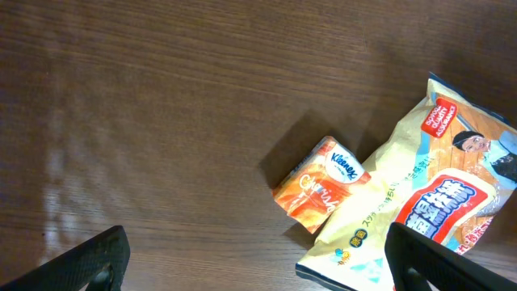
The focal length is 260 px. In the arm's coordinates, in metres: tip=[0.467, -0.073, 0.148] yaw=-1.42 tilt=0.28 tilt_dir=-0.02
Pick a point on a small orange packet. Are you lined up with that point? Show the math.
Small orange packet: at (313, 190)
Where the gripper would land: (250, 152)
Gap right in the image ~ 0.054 m
Gap up in the image ~ -0.027 m
Image right, in the arm's axes = (cos(yaw), sin(yaw)) = (cos(-1.42), sin(-1.42)) = (0.150, -0.989)
Image up, in the arm's axes = (-sin(yaw), cos(yaw)) = (0.989, 0.150)
Move = gap right * image right + gap up * image up = 0.054 * (0.150, -0.989) + (-0.027) * (0.989, 0.150) = (-0.019, -0.057) m
Target = tip + move = (0.467, -0.073) + (-0.019, -0.057) = (0.448, -0.130) m
Distance to move = sqrt((-0.019)**2 + (-0.057)**2) = 0.060 m
Lined up (within 0.02 m)? 0.060 >= 0.02, so no
